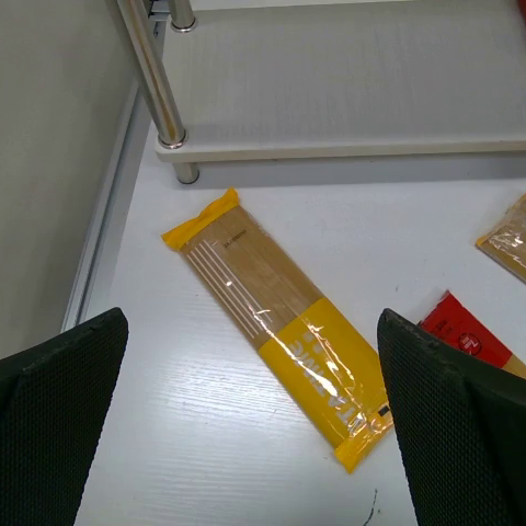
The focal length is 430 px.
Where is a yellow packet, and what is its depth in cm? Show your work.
Position in the image: (323, 362)
Endpoints: (203, 212), (381, 437)
Size in pixels = sqrt((381 - 203)^2 + (437 - 212)^2) = 287 px
Actual size ≈ 27.1 cm
Distance from the camera = focal length * actual size / size in pixels = 430 * 27.1 / 287 = 40.6 cm
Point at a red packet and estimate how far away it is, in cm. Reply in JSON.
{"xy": [449, 322], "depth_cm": 39.4}
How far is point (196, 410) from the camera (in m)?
0.391
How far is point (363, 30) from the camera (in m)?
0.470
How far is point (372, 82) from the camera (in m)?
0.440
